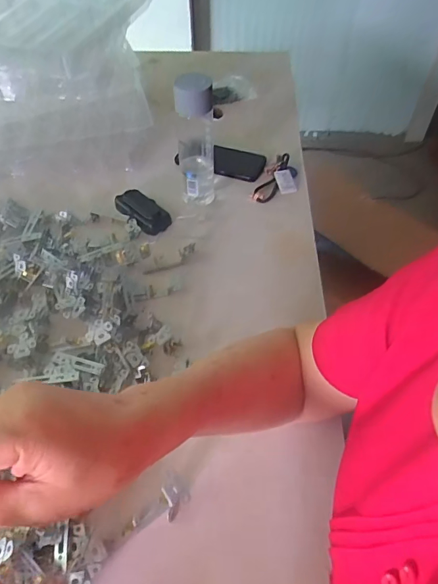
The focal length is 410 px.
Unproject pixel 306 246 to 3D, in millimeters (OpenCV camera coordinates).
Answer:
(137, -70, 636)

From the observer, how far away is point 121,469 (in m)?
0.237

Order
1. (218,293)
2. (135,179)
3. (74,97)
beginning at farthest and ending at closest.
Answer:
1. (135,179)
2. (74,97)
3. (218,293)

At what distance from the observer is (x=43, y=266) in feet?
1.889

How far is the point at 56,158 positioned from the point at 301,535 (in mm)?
704

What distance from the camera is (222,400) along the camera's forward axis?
326 mm

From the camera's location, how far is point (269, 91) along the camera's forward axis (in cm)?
102.2

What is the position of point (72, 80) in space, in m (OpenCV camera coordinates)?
(-0.223, -0.322, 0.623)

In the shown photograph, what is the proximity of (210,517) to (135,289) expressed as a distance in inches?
12.03

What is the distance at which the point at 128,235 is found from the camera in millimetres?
666

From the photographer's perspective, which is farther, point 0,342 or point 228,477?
point 0,342

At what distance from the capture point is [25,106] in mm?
719

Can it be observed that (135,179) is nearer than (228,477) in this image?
No

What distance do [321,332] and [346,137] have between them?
2.285m

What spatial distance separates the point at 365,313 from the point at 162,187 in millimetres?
498

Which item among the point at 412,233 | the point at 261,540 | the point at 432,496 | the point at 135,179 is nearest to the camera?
the point at 432,496

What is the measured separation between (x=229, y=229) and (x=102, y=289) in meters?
0.235

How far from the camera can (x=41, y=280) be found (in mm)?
585

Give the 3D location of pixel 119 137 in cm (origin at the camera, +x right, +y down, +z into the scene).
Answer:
(-18.3, -28.3, 75.1)

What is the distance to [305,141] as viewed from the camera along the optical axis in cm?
228.7

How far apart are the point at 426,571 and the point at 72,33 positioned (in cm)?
82.3

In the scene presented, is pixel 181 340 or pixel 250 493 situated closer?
pixel 250 493

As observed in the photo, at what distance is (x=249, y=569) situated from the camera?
1.303ft
